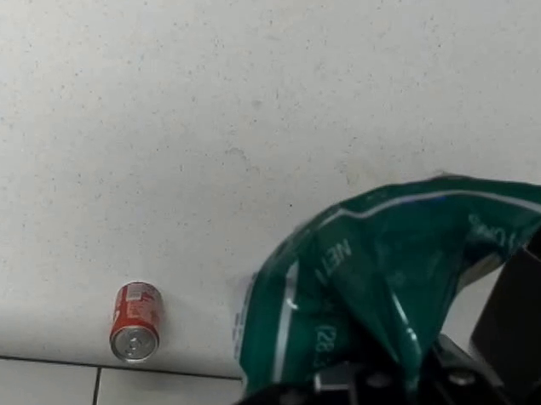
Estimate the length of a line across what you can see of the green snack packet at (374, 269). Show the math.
True size ~ 4.0 cm
Endpoints: (311, 219), (442, 323)
Apparent size = sqrt((442 - 311)**2 + (323 - 219)**2) = 167 px
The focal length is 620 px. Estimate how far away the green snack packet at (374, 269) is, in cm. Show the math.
Distance from the camera = focal length * true size / apparent size = 620 * 4.0 / 167 = 14.9 cm
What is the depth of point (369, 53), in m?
0.695
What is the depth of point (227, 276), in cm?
81.5
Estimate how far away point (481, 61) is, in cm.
71.8
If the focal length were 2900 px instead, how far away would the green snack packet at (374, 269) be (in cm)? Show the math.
Distance from the camera = focal length * true size / apparent size = 2900 * 4.0 / 167 = 69.5 cm
